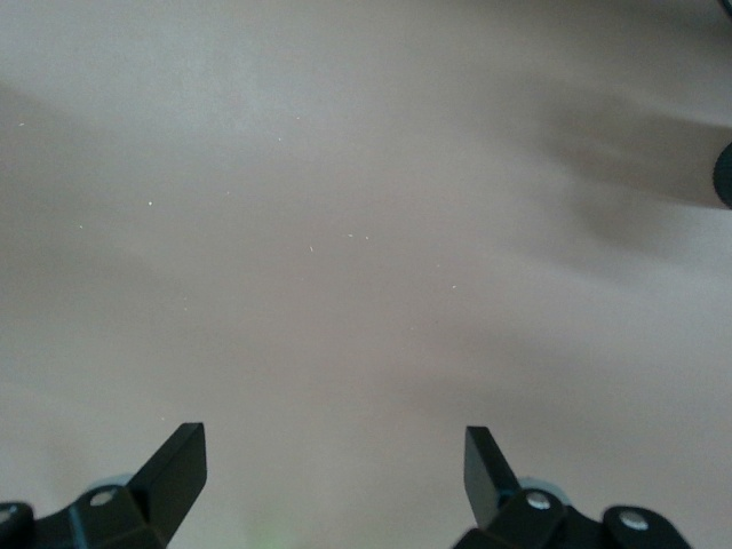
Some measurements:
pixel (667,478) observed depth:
0.62 m
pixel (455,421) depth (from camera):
0.62 m
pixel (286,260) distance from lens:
0.58 m
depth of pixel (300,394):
0.62 m
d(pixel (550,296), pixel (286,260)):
0.35 m
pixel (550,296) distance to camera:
0.58 m
